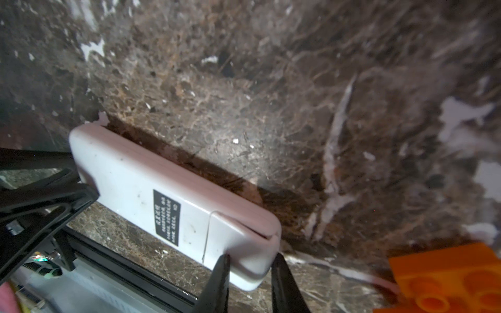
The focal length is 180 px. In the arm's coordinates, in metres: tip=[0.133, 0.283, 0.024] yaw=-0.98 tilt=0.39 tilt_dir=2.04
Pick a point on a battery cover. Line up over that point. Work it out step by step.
Battery cover: at (238, 244)
Where the gripper would land: (246, 263)
Error right in the image ≈ -0.002 m
Error up in the image ≈ 0.017 m
Image right, in the arm's axes = (cos(yaw), sin(yaw)) = (cos(-0.98), sin(-0.98)) = (0.557, -0.830)
Image up, in the arm's axes = (-sin(yaw), cos(yaw)) = (0.830, 0.557)
Move = error right * image right + error up * image up = -0.002 * (0.557, -0.830) + 0.017 * (0.830, 0.557) = (0.013, 0.011) m
New position = tip + move = (0.133, 0.283) + (0.013, 0.011) = (0.146, 0.294) m
Distance to move = sqrt(0.013^2 + 0.011^2) = 0.017 m
Already lined up (within 0.02 m)? 0.017 < 0.02, so yes
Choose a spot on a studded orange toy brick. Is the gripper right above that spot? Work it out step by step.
Studded orange toy brick: at (444, 279)
Where the gripper would land: (246, 263)
Error right in the image ≈ 0.078 m
Error up in the image ≈ 0.020 m (measured parallel to the ground, though from here the point appears below the landing spot)
Image right, in the arm's axes = (cos(yaw), sin(yaw)) = (cos(-0.98), sin(-0.98)) = (0.557, -0.830)
Image up, in the arm's axes = (-sin(yaw), cos(yaw)) = (0.830, 0.557)
Move = error right * image right + error up * image up = 0.078 * (0.557, -0.830) + 0.020 * (0.830, 0.557) = (0.060, -0.054) m
New position = tip + move = (0.133, 0.283) + (0.060, -0.054) = (0.193, 0.229) m
Distance to move = sqrt(0.060^2 + (-0.054)^2) = 0.081 m
Lined up (within 0.02 m)? 0.081 >= 0.02, so no
